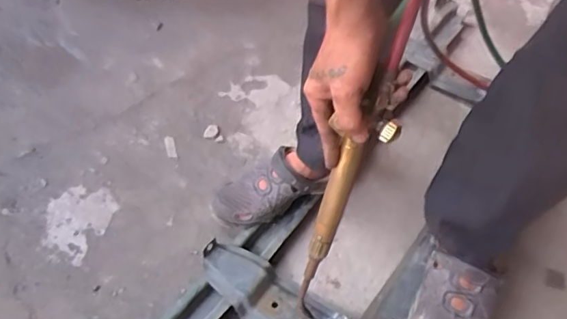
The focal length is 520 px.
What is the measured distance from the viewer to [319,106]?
1.700 feet

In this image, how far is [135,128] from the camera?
1.048 metres

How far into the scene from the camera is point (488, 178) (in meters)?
0.625

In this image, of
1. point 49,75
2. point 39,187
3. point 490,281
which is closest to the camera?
point 490,281

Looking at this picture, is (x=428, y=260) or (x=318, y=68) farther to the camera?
(x=428, y=260)

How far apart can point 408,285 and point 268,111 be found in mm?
483

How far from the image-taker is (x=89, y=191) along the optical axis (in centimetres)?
94.9

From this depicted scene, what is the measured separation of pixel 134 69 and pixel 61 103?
170 millimetres

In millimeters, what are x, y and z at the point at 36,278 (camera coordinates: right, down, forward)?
(-403, 194, 835)

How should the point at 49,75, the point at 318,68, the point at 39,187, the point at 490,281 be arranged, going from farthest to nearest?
the point at 49,75
the point at 39,187
the point at 490,281
the point at 318,68

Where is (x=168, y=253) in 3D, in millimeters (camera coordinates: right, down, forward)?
(-199, 163, 894)

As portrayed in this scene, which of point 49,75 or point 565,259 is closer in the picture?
point 565,259

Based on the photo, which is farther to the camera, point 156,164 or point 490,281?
point 156,164

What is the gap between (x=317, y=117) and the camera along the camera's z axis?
0.523 m

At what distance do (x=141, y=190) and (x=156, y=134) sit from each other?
13.2cm

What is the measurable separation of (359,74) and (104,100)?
75.5 cm

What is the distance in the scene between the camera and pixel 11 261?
843 millimetres

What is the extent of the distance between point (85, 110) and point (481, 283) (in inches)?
31.58

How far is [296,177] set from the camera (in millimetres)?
889

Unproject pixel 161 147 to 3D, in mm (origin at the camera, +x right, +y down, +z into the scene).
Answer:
(-241, -23, 1027)

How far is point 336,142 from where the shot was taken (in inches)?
21.14

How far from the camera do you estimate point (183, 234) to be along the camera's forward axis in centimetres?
91.9

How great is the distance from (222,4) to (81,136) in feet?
1.676
